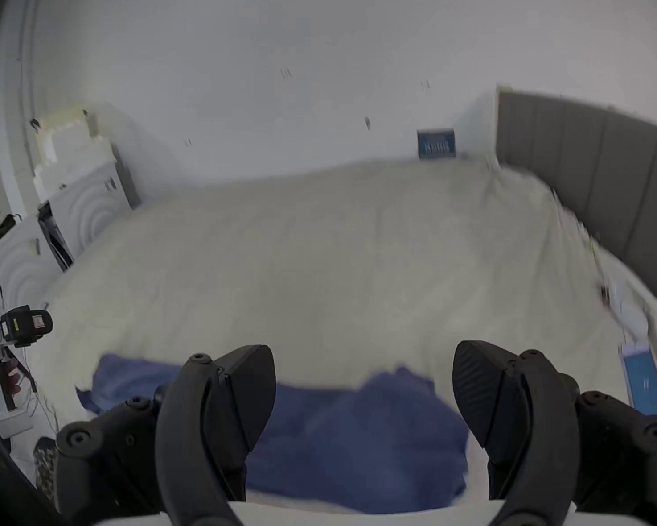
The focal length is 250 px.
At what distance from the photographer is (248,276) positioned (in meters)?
0.55

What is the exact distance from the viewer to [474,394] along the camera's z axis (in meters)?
0.09

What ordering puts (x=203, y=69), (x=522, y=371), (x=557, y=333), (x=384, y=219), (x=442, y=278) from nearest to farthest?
(x=522, y=371), (x=557, y=333), (x=442, y=278), (x=384, y=219), (x=203, y=69)

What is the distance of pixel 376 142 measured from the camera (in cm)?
105.4

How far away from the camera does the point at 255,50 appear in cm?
85.7

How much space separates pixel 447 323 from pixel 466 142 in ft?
3.29

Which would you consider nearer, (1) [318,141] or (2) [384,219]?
(2) [384,219]

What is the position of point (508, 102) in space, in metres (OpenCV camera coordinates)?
(0.677, -0.608, 0.663)

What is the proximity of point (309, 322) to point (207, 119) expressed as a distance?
122.0 cm

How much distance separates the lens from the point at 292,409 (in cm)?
31.8

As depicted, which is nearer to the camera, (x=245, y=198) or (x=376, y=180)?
(x=376, y=180)

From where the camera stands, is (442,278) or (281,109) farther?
(281,109)

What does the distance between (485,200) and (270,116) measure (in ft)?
3.28

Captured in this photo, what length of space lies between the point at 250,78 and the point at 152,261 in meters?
0.90

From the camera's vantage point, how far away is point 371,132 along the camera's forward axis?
103.2 centimetres

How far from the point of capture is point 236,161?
1.21m

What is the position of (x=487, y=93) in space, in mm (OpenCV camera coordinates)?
(699, -758, 802)

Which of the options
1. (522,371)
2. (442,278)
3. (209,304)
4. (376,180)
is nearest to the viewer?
(522,371)

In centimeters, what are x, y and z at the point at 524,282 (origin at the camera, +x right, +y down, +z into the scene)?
(34.3, 4.5, 35.9)

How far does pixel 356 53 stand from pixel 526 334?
1.15 metres

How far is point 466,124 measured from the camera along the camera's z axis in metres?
0.92

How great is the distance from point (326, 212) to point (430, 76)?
0.79 m

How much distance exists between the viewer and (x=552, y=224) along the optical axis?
0.42 metres
